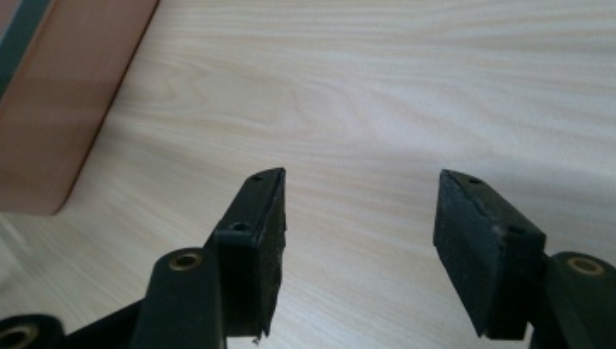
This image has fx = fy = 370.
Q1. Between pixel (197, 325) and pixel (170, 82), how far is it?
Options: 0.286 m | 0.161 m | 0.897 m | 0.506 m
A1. 0.286 m

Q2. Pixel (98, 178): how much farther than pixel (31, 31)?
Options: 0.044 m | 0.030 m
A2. 0.044 m

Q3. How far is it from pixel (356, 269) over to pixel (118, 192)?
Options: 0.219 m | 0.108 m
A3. 0.219 m

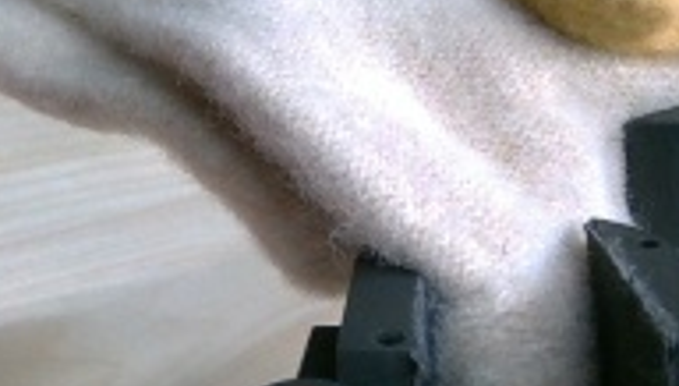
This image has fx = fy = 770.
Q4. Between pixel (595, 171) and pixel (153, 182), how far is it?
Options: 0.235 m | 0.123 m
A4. 0.235 m

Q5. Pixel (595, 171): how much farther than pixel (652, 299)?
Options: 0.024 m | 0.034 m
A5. 0.034 m

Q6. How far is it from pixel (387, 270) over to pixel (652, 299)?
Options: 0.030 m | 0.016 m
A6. 0.030 m

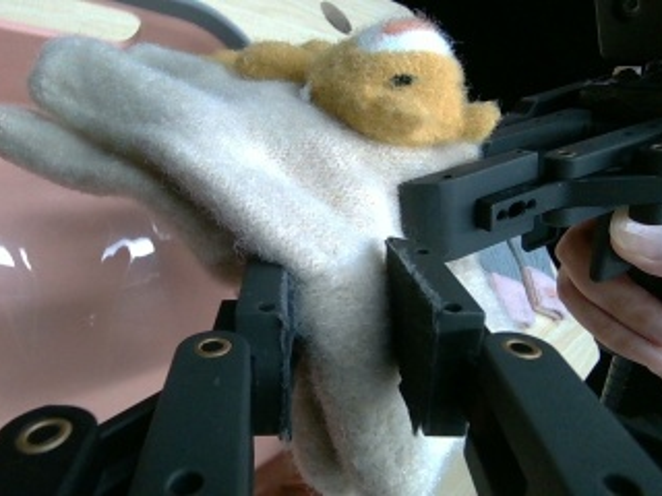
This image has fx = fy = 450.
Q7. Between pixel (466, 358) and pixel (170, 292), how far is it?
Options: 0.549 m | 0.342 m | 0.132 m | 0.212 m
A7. 0.212 m

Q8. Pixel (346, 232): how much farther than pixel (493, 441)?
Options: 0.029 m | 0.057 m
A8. 0.029 m

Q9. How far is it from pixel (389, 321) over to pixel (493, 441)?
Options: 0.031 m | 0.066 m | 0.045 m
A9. 0.031 m

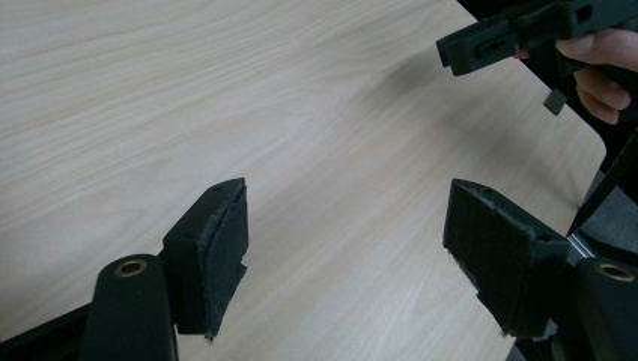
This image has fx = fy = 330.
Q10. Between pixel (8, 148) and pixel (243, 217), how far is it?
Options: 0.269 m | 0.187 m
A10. 0.187 m

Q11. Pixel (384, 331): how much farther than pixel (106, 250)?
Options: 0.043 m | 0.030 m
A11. 0.030 m

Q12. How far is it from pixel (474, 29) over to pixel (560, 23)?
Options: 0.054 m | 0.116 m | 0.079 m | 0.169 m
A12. 0.054 m

